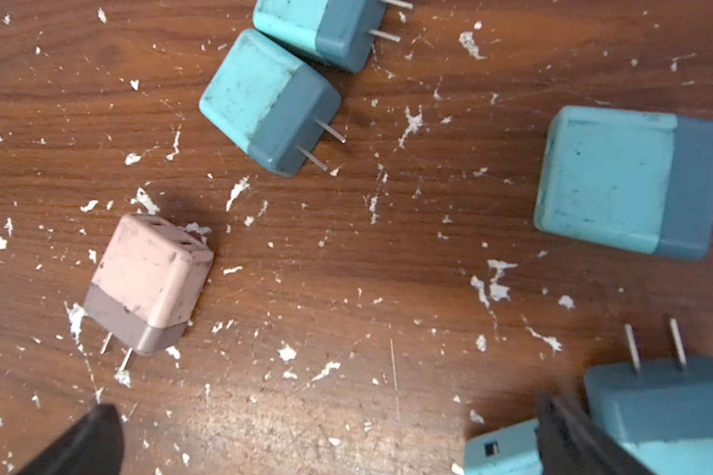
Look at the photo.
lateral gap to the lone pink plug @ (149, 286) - 7.0 cm to the left
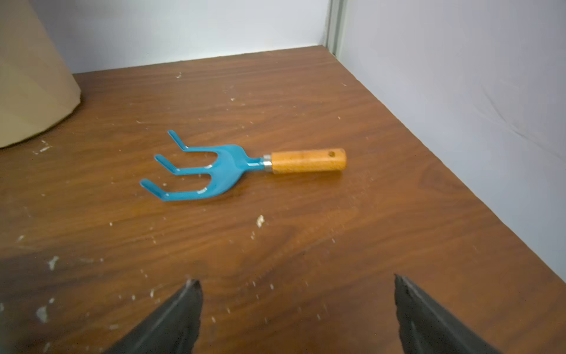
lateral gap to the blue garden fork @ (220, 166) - 7.6 cm to the left
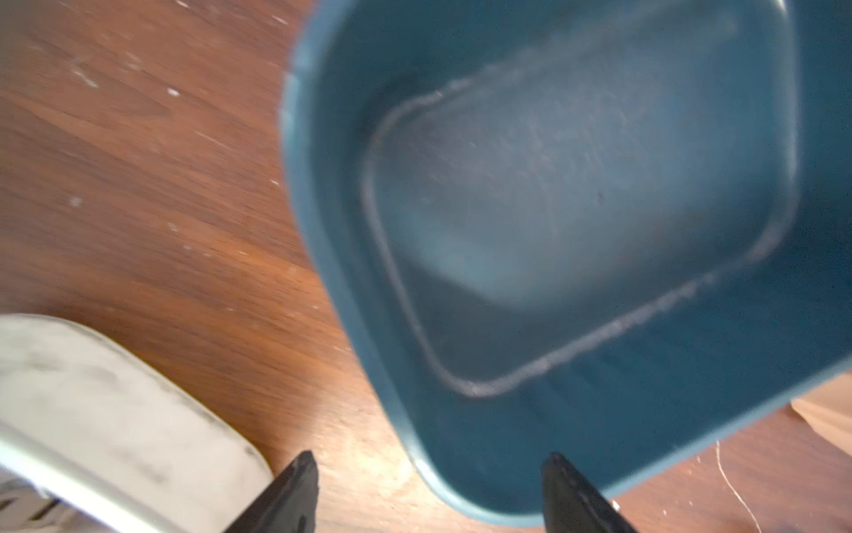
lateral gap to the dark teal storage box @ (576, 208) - 7.6 cm to the right
